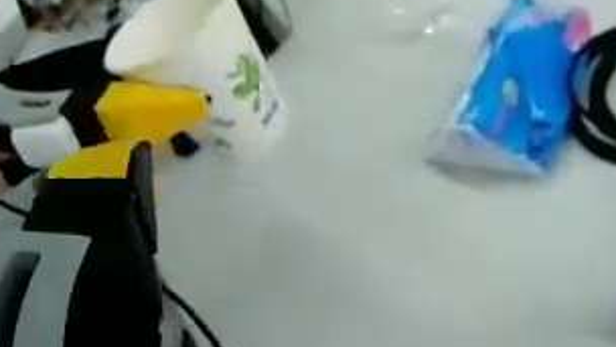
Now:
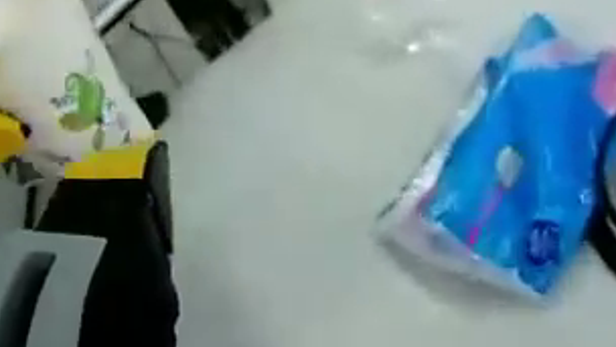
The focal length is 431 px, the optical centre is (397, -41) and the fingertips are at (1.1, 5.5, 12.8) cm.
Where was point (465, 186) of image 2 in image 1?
[485, 104]
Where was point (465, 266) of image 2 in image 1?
[491, 162]
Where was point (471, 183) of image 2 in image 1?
[488, 103]
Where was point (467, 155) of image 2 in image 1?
[483, 89]
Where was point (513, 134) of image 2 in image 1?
[512, 70]
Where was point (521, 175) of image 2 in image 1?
[520, 96]
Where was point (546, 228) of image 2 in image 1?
[540, 127]
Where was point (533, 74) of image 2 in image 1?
[522, 32]
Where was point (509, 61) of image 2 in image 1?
[503, 27]
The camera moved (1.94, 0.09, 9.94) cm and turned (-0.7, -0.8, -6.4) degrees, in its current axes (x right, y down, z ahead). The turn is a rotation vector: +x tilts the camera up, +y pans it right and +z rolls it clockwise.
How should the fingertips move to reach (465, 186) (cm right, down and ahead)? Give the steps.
In image 1: (485, 104)
Lens distortion: too large to triangulate
Estimated depth ~ 15.5 cm
Right of the camera ~ 2.8 cm
Down from the camera ~ 9.2 cm
From the fingertips = (right, down, depth) - fingertips = (2.8, 9.2, 15.5) - (1.1, 5.5, 12.8) = (1.7, 3.7, 2.7) cm
Between the fingers? no
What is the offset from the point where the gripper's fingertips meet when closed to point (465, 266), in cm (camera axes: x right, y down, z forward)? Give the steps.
In image 1: (491, 162)
Lens distortion: too large to triangulate
Estimated depth ~ 14.1 cm
Right of the camera ~ 2.8 cm
Down from the camera ~ 12.5 cm
From the fingertips = (right, down, depth) - fingertips = (2.8, 12.5, 14.1) - (1.1, 5.5, 12.8) = (1.7, 7.0, 1.3) cm
Between the fingers? no
